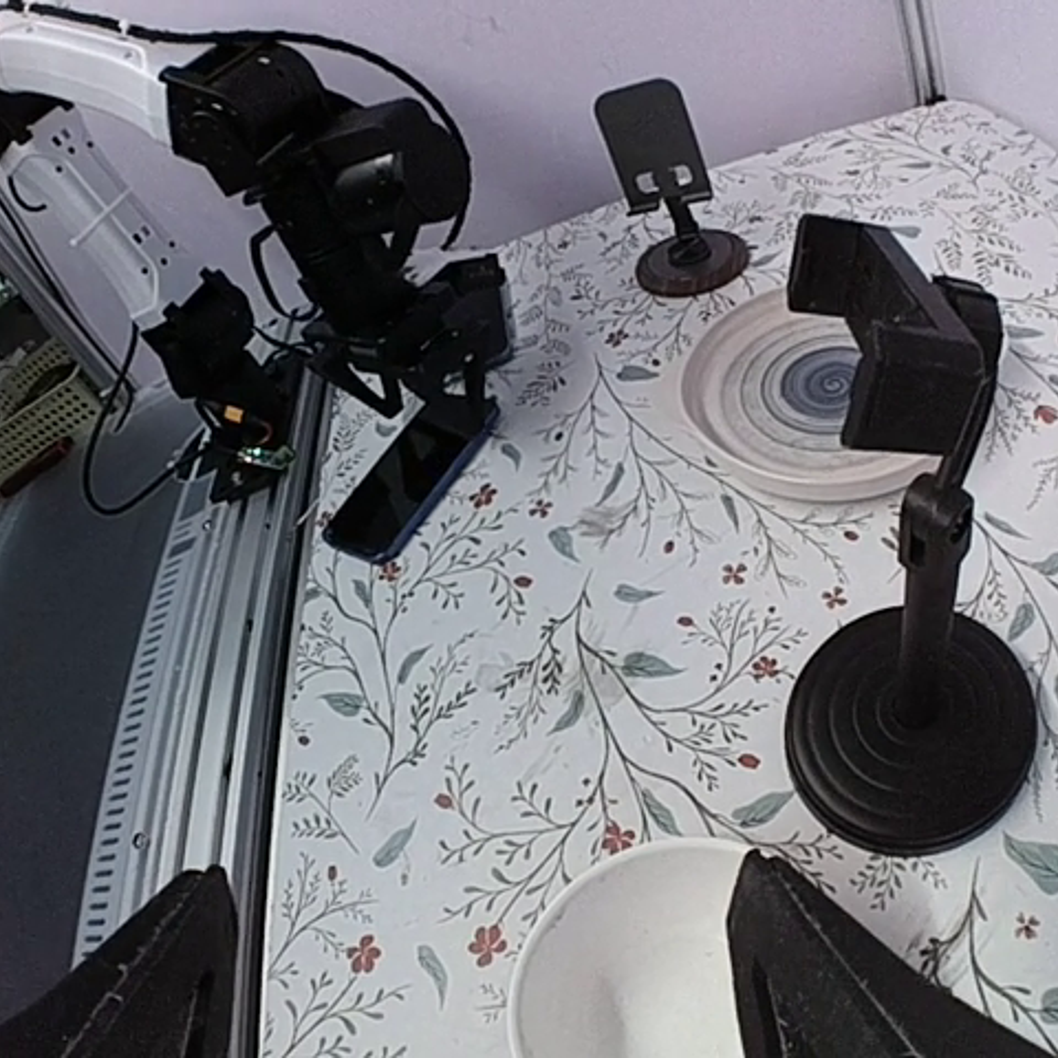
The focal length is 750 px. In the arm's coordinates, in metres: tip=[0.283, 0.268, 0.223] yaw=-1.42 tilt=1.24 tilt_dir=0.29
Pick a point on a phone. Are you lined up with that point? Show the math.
Phone: pixel (386, 508)
Where the gripper would land, going straight down: (695, 1020)
Error right in the image ≈ -0.147 m
Error up in the image ≈ 0.337 m
Image right, in the arm's axes = (cos(yaw), sin(yaw)) = (cos(-1.42), sin(-1.42)) = (0.150, -0.989)
Image up, in the arm's axes = (-sin(yaw), cos(yaw)) = (0.989, 0.150)
Move = error right * image right + error up * image up = -0.147 * (0.150, -0.989) + 0.337 * (0.989, 0.150) = (0.311, 0.196) m
Target = tip + move = (0.283, 0.268) + (0.311, 0.196) = (0.594, 0.464) m
Distance to move = sqrt(0.311^2 + 0.196^2) = 0.368 m
Lined up (within 0.02 m)? 0.368 >= 0.02, so no
